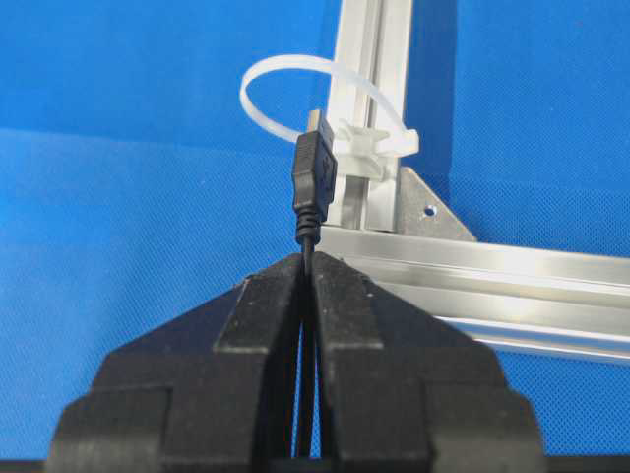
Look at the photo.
Operator: Check whether the distance from the camera to the point at [206, 433] exceeds 1.3 inches.
Robot: Yes
Operator: how much further back is the point at [146, 117] compared to the point at [347, 146]
Robot: Around 2.0 inches
Operator: The point at [579, 87] vs the point at [516, 371]: how much deeper into the scene is the first?
Robot: Around 2.1 inches
Operator: What's the depth of the point at [247, 19] in this frame?
Robot: Around 11.7 inches
Operator: does the camera sit more than 4 inches from the point at [242, 75]
Robot: Yes
Operator: Any idea how far the point at [347, 146] is from the point at [516, 371]?
Robot: Around 3.9 inches
Operator: How far do you reckon the point at [146, 117] is from the point at [579, 87]?
Robot: Around 7.4 inches
